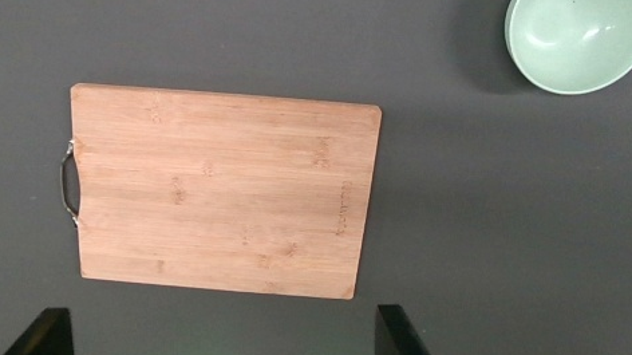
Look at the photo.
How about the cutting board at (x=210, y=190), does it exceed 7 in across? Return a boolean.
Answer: true
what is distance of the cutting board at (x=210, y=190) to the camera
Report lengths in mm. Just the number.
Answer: 583
